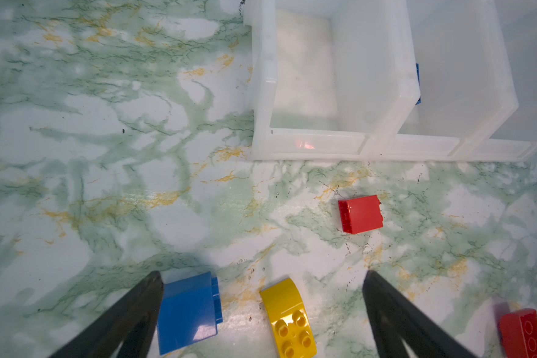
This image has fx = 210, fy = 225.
What move in the gripper's own frame would carry the fingertips to the yellow lego located at (288, 317)? Use m. Number only. Positive means left and up and forward.
[-0.025, -0.100, 0.040]
Sideways adjustment for the red lego located at (360, 213)? Use m. Number only. Count left as positive.
-0.104
I need to center on the blue lego located at (189, 311). Shift left or right?
left
The red lego located at (360, 213): still ahead of the fingertips after they advance 0.2 metres in the direction they face?
No.
